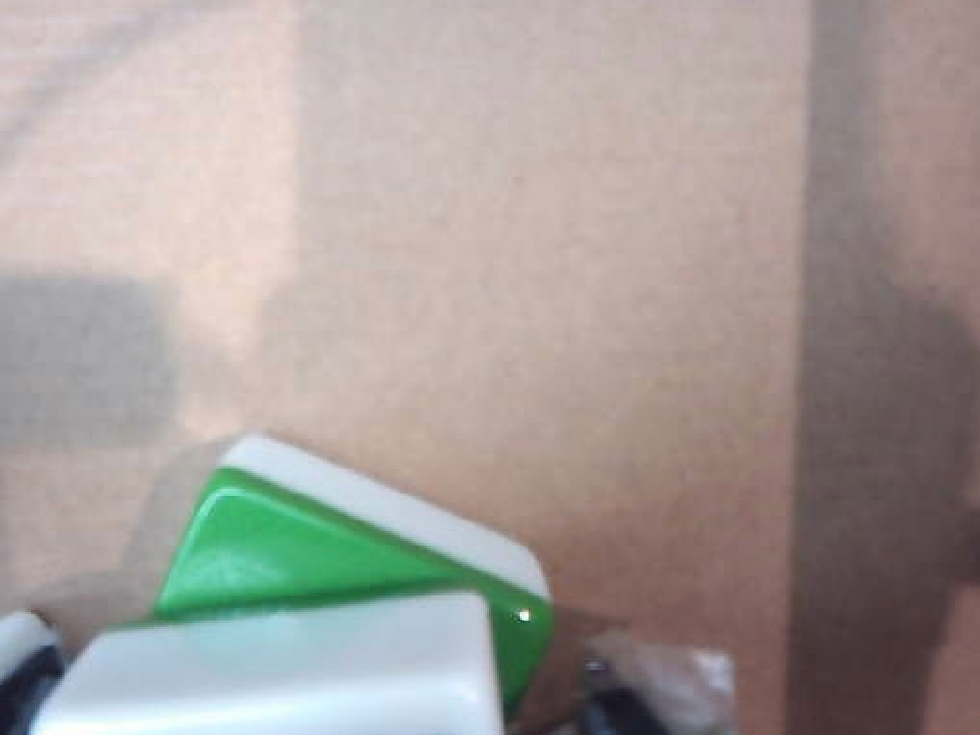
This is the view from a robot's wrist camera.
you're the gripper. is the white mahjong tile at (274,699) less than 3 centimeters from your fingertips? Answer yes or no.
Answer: yes
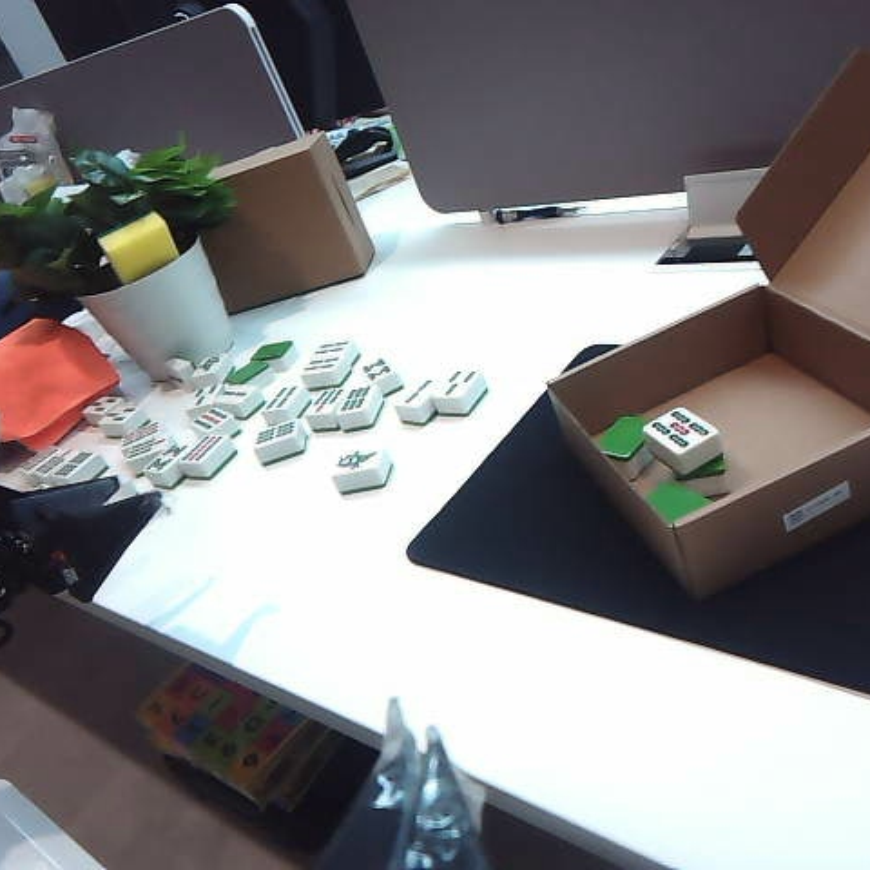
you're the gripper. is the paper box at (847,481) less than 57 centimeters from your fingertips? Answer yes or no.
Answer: yes
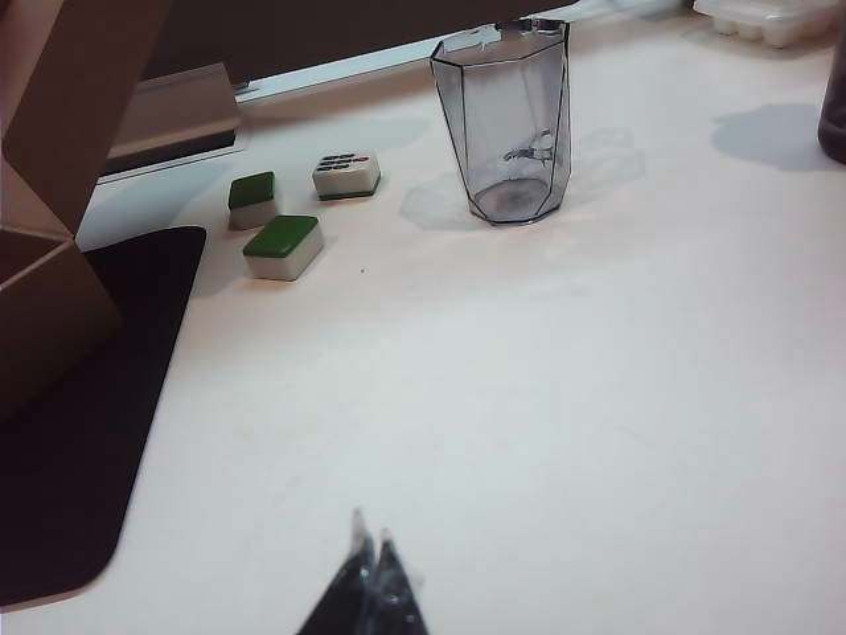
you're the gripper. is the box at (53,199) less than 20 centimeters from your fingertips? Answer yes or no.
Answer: no
